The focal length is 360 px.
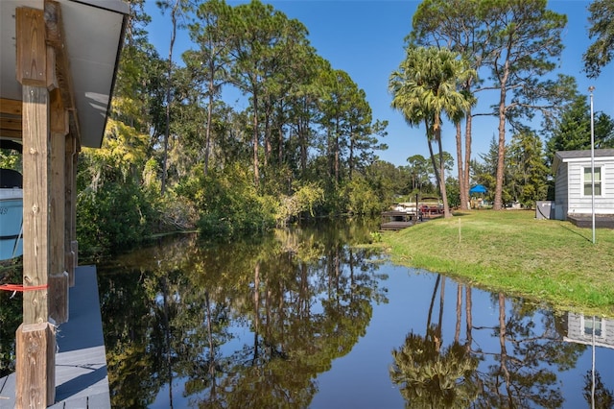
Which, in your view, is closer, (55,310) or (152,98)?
(55,310)

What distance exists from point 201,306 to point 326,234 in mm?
13511

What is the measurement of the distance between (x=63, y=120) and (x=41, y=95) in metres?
1.83

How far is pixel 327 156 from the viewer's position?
3916cm

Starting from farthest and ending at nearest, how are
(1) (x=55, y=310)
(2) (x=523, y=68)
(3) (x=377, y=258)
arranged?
1. (2) (x=523, y=68)
2. (3) (x=377, y=258)
3. (1) (x=55, y=310)

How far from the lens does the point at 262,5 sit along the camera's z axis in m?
22.7

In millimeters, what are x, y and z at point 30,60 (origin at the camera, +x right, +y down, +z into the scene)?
(-2056, -1073, 2705)

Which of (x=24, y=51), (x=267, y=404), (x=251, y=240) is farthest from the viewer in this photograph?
(x=251, y=240)

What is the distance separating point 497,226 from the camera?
43.0ft

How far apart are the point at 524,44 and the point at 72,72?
84.5 ft

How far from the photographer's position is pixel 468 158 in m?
23.4

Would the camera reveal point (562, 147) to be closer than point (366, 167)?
Yes

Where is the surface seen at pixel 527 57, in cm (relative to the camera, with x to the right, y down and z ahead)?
(1382, -924, 2286)

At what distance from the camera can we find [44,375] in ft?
8.97

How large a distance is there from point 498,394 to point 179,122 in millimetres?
27173

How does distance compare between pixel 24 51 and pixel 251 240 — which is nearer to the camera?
pixel 24 51

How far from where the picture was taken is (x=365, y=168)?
43.1 m

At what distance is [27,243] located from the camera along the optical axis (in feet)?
8.68

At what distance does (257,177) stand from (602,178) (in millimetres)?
18125

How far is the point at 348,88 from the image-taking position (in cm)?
3509

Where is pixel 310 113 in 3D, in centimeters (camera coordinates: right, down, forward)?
(31, -833, 3347)

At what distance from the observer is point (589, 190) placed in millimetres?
13367

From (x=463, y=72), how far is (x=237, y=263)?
13207 mm
